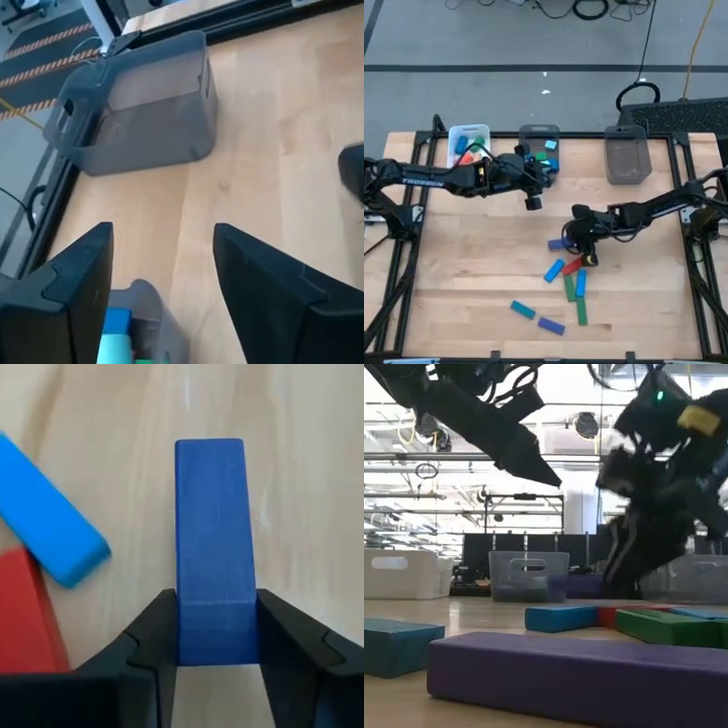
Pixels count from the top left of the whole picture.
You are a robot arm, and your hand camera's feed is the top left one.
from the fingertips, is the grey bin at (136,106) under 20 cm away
nope

